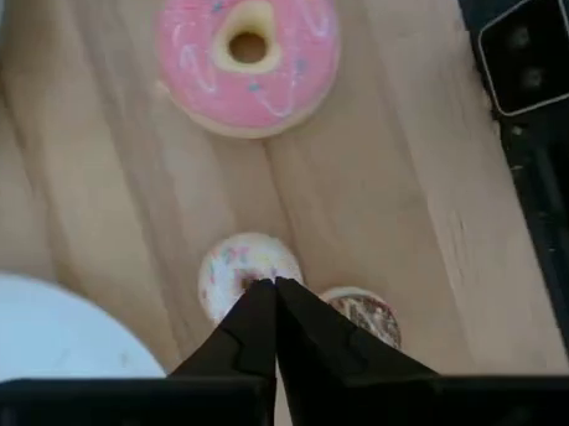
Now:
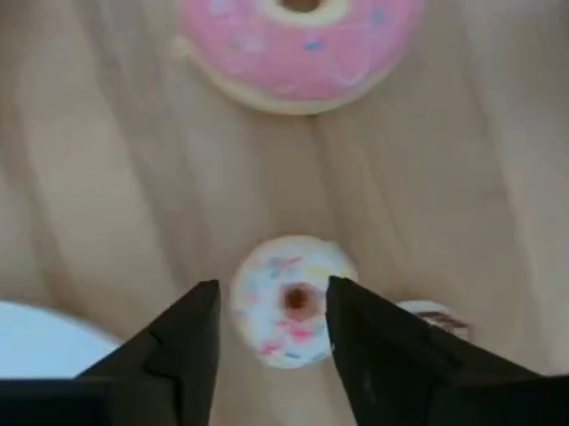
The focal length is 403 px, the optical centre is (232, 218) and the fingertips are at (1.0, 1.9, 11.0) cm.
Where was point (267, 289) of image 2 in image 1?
[222, 273]
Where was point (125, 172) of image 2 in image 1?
[119, 183]
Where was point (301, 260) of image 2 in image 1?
[250, 250]
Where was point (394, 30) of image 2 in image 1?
[318, 74]
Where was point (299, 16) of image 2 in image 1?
[244, 66]
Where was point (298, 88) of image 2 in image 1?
[242, 119]
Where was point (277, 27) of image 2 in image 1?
[227, 75]
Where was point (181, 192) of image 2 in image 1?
[161, 198]
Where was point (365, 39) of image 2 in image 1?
[292, 81]
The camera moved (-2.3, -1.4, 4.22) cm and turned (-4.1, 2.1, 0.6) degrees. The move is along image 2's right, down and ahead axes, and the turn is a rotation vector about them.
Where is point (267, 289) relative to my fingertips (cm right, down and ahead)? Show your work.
In image 1: (222, 273)
Lens distortion: small
Corrected for the turn = (222, 273) rotated by (4.1, -2.1, -0.6) degrees = (208, 244)
Parallax in x = 208 - 267 = -59 px
Pixels from centre = 208 - 232 = -24 px
Depth = (focal length · move right - pixels from centre · move ahead) / parallax = (403 · (-2.3) - (-24) · 4.22) / (-59) = (-926.9 - (-101.28)) / (-59) = -825.62 / (-59) = 14.0 cm
Right of the camera = (x - centre x) · depth / focal length = (267 - 232) · 14.0 / 403 = 1.2 cm
Down from the camera = (y - centre y) · depth / focal length = (289 - 218) · 14.0 / 403 = 2.5 cm
Offset = (right, down, depth) - fingertips = (1.2, 2.5, 14.0) - (1.0, 1.9, 11.0) = (0.2, 0.6, 3.0) cm
If I closed now, would that point be between the fingertips? no
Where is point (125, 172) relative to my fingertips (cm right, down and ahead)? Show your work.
In image 1: (119, 183)
Lens distortion: small
Corrected for the turn = (119, 183) rotated by (4.1, -2.1, -0.6) degrees = (101, 154)
Parallax in x = 101 - 125 = -24 px
Pixels from centre = 101 - 232 = -131 px
Depth = (focal length · move right - pixels from centre · move ahead) / parallax = (403 · (-2.3) - (-131) · 4.22) / (-24) = (-926.9 - (-552.82)) / (-24) = -374.08 / (-24) = 15.6 cm
Right of the camera = (x - centre x) · depth / focal length = (125 - 232) · 15.6 / 403 = -4.1 cm
Down from the camera = (y - centre y) · depth / focal length = (172 - 218) · 15.6 / 403 = -1.8 cm
Offset = (right, down, depth) - fingertips = (-4.1, -1.8, 15.6) - (1.0, 1.9, 11.0) = (-5.1, -3.7, 4.6) cm
If I closed now, would that point be between the fingertips? no
